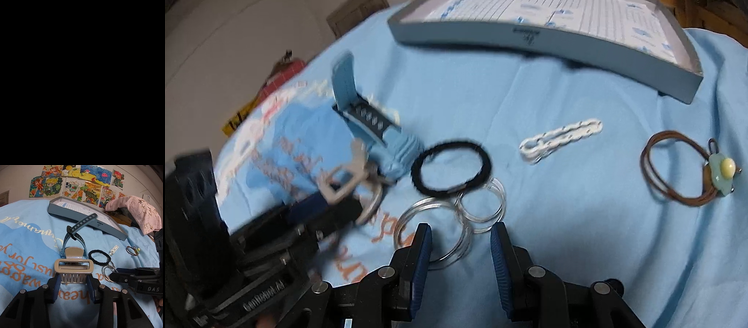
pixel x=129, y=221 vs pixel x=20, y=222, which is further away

pixel x=129, y=221

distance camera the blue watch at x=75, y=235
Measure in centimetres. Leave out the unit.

12.2

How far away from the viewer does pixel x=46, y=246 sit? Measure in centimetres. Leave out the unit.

13.2

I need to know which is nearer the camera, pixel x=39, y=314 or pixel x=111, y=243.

pixel x=39, y=314

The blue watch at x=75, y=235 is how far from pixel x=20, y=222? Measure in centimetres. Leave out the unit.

14.1

